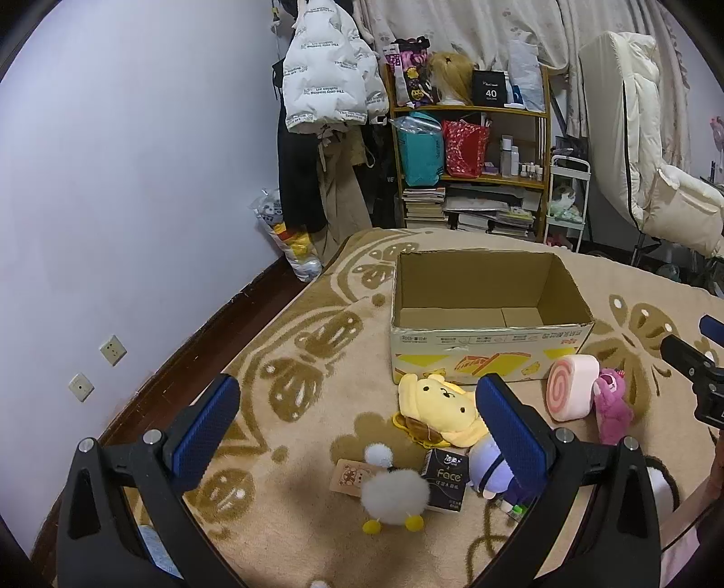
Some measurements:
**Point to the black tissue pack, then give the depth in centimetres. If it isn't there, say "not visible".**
<446, 480>, 22.1 centimeters

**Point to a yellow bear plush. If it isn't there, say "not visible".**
<441, 410>

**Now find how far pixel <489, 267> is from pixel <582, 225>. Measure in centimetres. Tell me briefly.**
That's roughly 99.0 centimeters.

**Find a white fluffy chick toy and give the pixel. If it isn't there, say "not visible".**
<394, 491>

